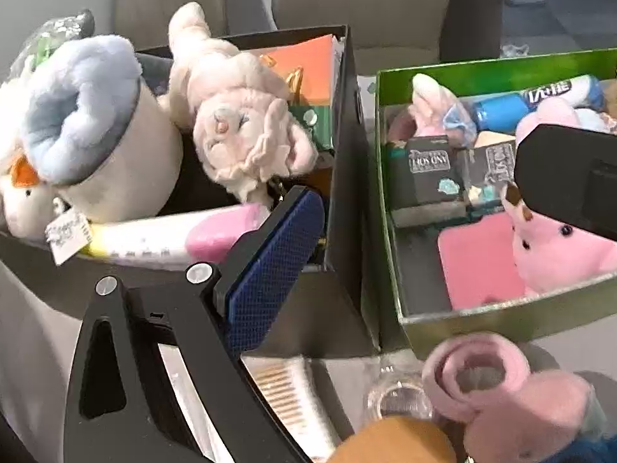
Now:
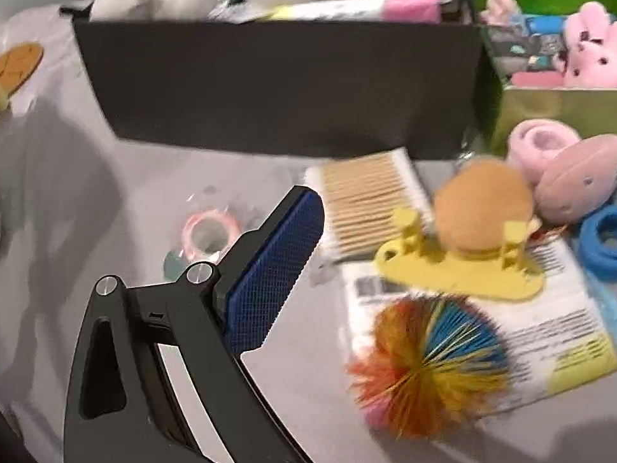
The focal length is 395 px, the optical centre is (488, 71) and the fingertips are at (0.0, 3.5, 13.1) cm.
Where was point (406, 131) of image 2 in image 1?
[302, 337]
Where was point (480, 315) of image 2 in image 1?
out of view
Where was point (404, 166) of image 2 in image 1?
[302, 387]
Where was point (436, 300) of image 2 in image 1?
out of view
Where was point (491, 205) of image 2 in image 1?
out of view
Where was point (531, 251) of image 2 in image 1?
out of view
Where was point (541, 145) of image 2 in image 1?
[468, 378]
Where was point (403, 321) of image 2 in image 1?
out of view
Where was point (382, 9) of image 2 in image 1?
[186, 247]
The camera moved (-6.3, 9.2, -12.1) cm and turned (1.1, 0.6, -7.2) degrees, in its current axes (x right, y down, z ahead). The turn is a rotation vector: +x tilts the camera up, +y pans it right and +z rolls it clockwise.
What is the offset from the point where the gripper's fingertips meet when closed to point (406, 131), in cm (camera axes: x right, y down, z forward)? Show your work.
Match in image 1: (302, 337)
Lens distortion: too large to triangulate
Depth by eye ≈ 27.1 cm
Right of the camera = (x - centre x) * depth / focal length = (406 - 488) * 27.1 / 395 = -5.6 cm
Down from the camera = (y - centre y) * depth / focal length = (131 - 71) * 27.1 / 395 = 4.1 cm
From the fingertips = (right, down, depth) - fingertips = (-5.6, 4.1, 27.1) - (0.0, 3.5, 13.1) = (-5.6, 0.6, 14.0) cm
If I closed now, would that point be between the fingertips? no
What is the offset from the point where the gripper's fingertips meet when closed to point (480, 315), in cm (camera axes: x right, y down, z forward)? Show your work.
Match in image 1: out of view, so can't triangulate
Depth by eye ≈ 15.8 cm
Right of the camera ≈ -0.4 cm
Down from the camera ≈ 11.3 cm
From the fingertips = (right, down, depth) - fingertips = (-0.4, 11.3, 15.8) - (0.0, 3.5, 13.1) = (-0.4, 7.8, 2.7) cm
If I closed now, would that point be between the fingertips? no
